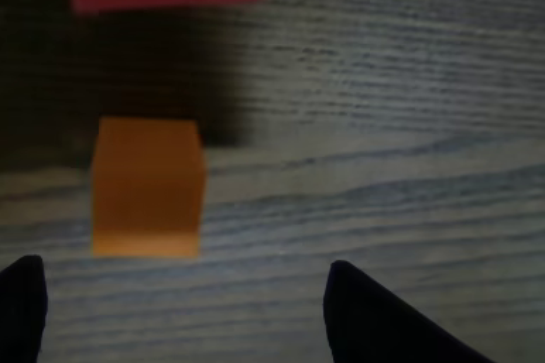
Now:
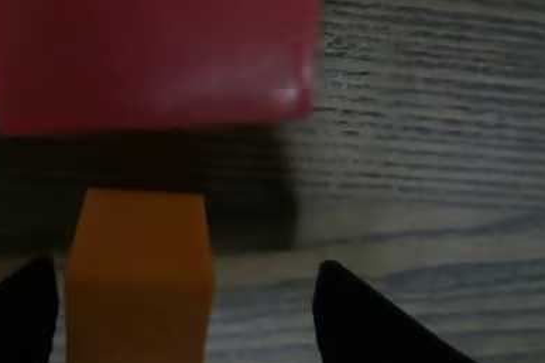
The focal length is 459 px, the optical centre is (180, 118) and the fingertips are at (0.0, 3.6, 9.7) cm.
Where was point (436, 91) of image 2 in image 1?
[377, 33]
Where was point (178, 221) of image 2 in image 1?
[174, 135]
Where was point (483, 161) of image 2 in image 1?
[418, 91]
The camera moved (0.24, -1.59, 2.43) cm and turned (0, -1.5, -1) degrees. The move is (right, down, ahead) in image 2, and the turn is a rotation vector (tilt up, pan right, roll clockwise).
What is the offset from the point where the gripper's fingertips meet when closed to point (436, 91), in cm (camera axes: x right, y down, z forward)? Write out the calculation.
Same point in image 1: (377, 33)
Lens distortion: small
With the camera's turn undone = (377, 33) rotated by (0, 1.5, 1) degrees = (393, 36)
Shift in y = 36 − 91 = -55 px
Pixels from centre = 36 − 118 = -82 px
Depth = (focal length × move down − pixels from centre × move ahead) ÷ shift = (459 × (-1.59) − (-82) × 2.43) ÷ (-55) = (-729.81 − (-199.26)) ÷ (-55) = -530.55 ÷ (-55) = 9.6 cm
Right of the camera = (x − centre x) × depth ÷ focal length = (436 − 180) × 9.6 ÷ 459 = 5.4 cm
Down from the camera = (y − centre y) × depth ÷ focal length = (91 − 118) × 9.6 ÷ 459 = -0.6 cm
Offset = (right, down, depth) − fingertips = (5.4, -0.6, 9.6) − (0.0, 3.6, 9.7) = (5.4, -4.2, -0.1) cm
Is that point where the fingertips would close? no
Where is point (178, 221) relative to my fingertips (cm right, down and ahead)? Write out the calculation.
Same point in image 1: (174, 135)
Lens distortion: small
With the camera's turn undone = (174, 135) rotated by (0, 1.5, 1) degrees = (186, 135)
Shift in y = 135 − 221 = -86 px
Pixels from centre = 135 − 118 = 17 px
Depth = (focal length × move down − pixels from centre × move ahead) ÷ shift = (459 × (-1.59) − 17 × 2.43) ÷ (-86) = (-729.81 − 41.31) ÷ (-86) = -771.12 ÷ (-86) = 9.0 cm
Right of the camera = (x − centre x) × depth ÷ focal length = (178 − 180) × 9.0 ÷ 459 = 0.0 cm
Down from the camera = (y − centre y) × depth ÷ focal length = (221 − 118) × 9.0 ÷ 459 = 2.0 cm
Offset = (right, down, depth) − fingertips = (0.0, 2.0, 9.0) − (0.0, 3.6, 9.7) = (0.0, -1.6, -0.7) cm
Is that point where the fingertips would close? maybe
